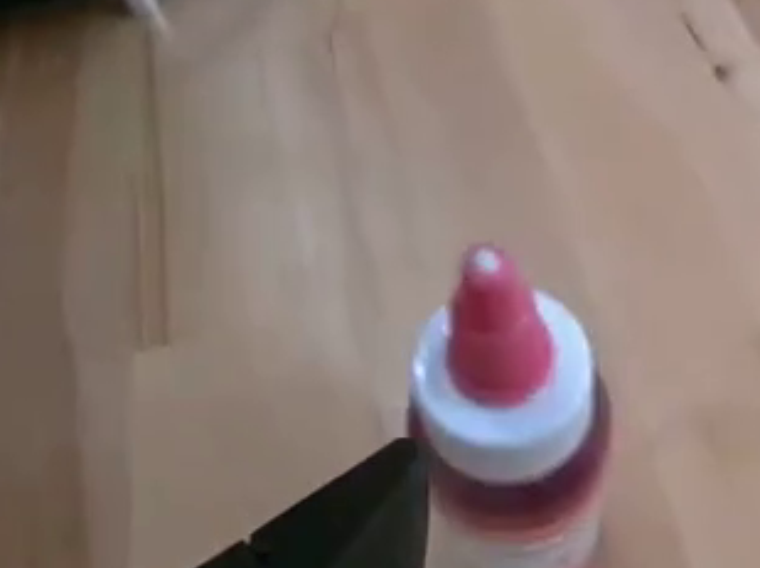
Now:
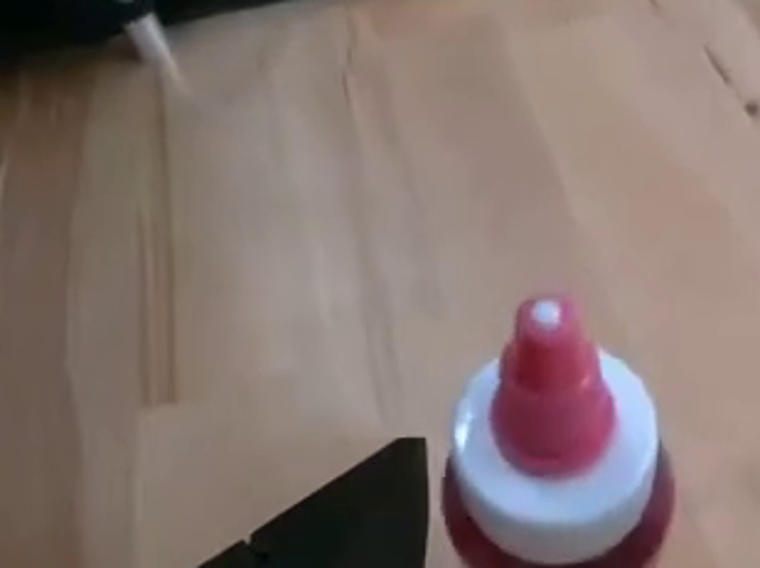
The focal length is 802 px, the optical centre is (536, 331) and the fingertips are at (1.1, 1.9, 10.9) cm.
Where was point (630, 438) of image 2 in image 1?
[568, 372]
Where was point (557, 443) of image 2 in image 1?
[501, 376]
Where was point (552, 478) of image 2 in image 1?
[497, 406]
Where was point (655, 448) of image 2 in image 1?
[591, 380]
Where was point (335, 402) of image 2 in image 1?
[319, 346]
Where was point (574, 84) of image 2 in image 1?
[552, 44]
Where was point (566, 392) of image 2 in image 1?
[507, 331]
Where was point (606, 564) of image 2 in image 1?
[550, 483]
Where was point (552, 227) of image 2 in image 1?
[528, 182]
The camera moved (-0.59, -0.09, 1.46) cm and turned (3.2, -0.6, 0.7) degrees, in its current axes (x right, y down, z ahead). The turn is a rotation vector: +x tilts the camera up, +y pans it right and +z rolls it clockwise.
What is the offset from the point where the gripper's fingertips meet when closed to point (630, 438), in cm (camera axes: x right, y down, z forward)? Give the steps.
Same point in image 1: (568, 372)
Lens distortion: small
Without the rotation = (568, 372) rotated by (-3.2, 0.6, -0.7) degrees = (577, 417)
Parallax in x = 577 - 630 = -53 px
Pixels from centre = 577 - 536 = 41 px
Depth = (focal length × move right - pixels from centre × move ahead) / parallax = (802 × (-0.59) - 41 × 1.46) / (-53) = (-473.18 - 59.86) / (-53) = -533.04 / (-53) = 10.1 cm
Right of the camera = (x - centre x) × depth / focal length = (630 - 536) × 10.1 / 802 = 1.2 cm
Down from the camera = (y - centre y) × depth / focal length = (438 - 331) × 10.1 / 802 = 1.3 cm
From the fingertips = (right, down, depth) - fingertips = (1.2, 1.3, 10.1) - (1.1, 1.9, 10.9) = (0.1, -0.6, -0.8) cm
Between the fingers? yes
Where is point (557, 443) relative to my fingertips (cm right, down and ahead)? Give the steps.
Same point in image 1: (501, 376)
Lens distortion: small
Without the rotation = (501, 376) rotated by (-3.2, 0.6, -0.7) degrees = (510, 421)
Parallax in x = 510 - 557 = -47 px
Pixels from centre = 510 - 536 = -26 px
Depth = (focal length × move right - pixels from centre × move ahead) / parallax = (802 × (-0.59) - (-26) × 1.46) / (-47) = (-473.18 - (-37.96)) / (-47) = -435.22 / (-47) = 9.3 cm
Right of the camera = (x - centre x) × depth / focal length = (557 - 536) × 9.3 / 802 = 0.2 cm
Down from the camera = (y - centre y) × depth / focal length = (443 - 331) × 9.3 / 802 = 1.3 cm
From the fingertips = (right, down, depth) - fingertips = (0.2, 1.3, 9.3) - (1.1, 1.9, 10.9) = (-0.9, -0.6, -1.6) cm
Between the fingers? maybe
